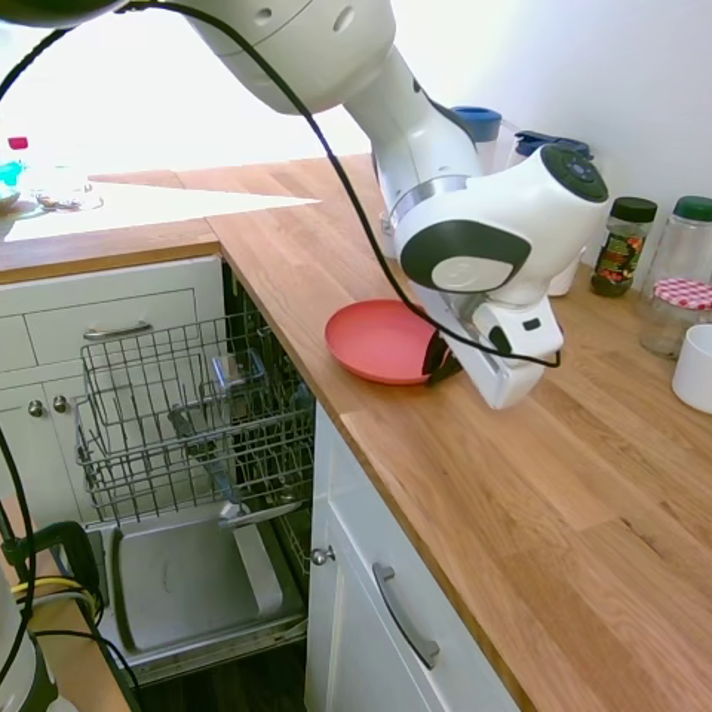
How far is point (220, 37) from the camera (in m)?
0.33
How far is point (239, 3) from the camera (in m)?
0.30
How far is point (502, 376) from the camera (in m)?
0.60
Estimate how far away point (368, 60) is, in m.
0.34
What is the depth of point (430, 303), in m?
0.69
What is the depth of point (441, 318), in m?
0.67
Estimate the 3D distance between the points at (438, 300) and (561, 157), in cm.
22.7
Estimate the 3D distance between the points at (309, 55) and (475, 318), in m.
0.34
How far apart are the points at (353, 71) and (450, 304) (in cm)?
36.4
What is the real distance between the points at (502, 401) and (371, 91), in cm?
33.8
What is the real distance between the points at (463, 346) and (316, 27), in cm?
41.8
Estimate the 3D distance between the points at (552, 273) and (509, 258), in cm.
7.0
